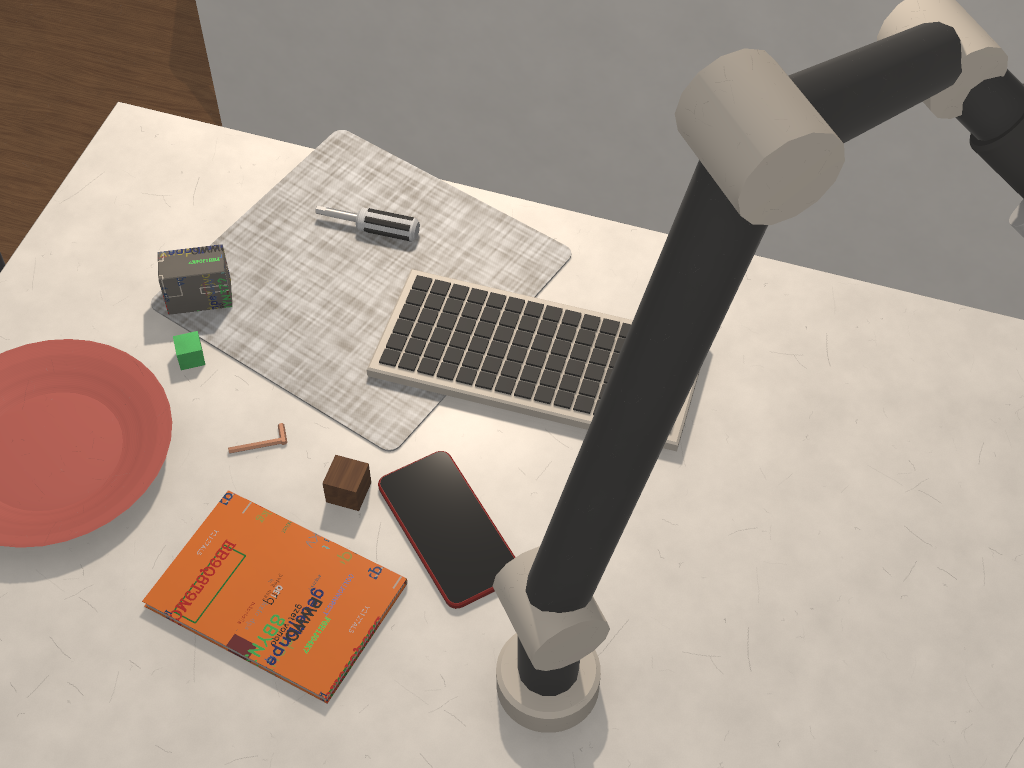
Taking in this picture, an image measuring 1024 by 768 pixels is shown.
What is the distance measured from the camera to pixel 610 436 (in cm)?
98.8

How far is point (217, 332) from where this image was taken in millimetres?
1493

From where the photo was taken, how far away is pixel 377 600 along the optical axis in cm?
131.2

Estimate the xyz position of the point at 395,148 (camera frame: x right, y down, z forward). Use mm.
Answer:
(-146, -295, 1924)

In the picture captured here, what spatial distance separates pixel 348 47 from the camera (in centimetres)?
181.1

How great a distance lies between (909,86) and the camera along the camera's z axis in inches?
38.47

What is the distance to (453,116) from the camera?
6.054 ft

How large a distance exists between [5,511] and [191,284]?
0.28 meters

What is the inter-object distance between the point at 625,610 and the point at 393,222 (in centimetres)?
47.5

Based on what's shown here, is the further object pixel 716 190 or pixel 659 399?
pixel 659 399

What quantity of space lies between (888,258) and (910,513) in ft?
1.66

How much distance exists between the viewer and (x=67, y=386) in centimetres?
145.1

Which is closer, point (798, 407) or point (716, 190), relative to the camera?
point (716, 190)

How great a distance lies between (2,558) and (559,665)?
521 millimetres

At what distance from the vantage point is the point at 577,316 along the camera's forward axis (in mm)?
1482

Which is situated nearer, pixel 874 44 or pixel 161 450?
pixel 874 44

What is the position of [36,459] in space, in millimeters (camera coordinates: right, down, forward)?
(-435, 69, 1405)
